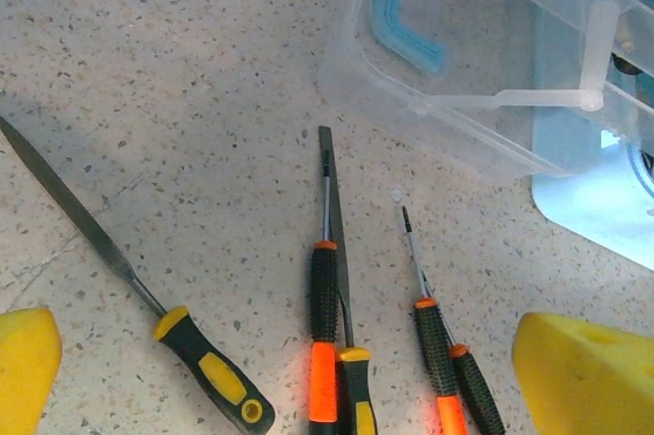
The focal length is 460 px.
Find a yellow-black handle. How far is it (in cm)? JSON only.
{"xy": [222, 380], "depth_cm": 17.7}
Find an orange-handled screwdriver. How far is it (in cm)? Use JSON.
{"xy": [323, 274], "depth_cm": 21.5}
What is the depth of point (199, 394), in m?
0.187
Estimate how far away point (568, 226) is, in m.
0.297
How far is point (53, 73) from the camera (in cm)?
20.7
